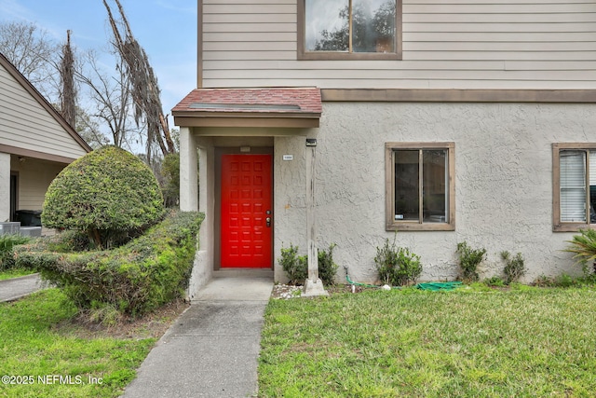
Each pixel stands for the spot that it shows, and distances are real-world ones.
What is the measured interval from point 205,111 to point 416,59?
3.88m

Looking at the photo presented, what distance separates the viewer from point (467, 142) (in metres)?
6.11

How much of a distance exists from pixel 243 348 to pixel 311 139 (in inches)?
124

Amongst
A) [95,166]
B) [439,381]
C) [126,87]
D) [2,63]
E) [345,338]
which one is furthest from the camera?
[126,87]

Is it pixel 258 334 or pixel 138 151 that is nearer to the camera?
pixel 258 334

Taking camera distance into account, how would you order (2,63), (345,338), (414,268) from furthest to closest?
(2,63) > (414,268) > (345,338)

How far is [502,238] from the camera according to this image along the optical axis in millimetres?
6125

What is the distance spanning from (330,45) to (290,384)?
18.5 feet

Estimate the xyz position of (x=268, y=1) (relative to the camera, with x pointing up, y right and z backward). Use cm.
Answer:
(358, -53, -622)

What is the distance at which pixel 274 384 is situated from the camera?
2705 mm

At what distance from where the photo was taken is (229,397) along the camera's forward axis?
2590mm

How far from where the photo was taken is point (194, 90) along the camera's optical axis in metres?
6.23

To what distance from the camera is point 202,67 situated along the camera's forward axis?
20.6ft

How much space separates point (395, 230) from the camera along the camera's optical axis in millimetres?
6059

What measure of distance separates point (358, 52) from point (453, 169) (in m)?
2.70

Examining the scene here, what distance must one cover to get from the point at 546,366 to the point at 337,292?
3.00 metres

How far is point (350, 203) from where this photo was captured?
20.0ft

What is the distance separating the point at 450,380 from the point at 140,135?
706 inches

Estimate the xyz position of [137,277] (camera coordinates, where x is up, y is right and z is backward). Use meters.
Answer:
(-0.85, -1.75, -3.73)

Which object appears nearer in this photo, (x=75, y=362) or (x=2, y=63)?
(x=75, y=362)

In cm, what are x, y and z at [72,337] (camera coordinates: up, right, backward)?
(-148, -240, -365)

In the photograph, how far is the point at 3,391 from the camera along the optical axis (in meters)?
2.61

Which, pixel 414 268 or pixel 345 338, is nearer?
pixel 345 338
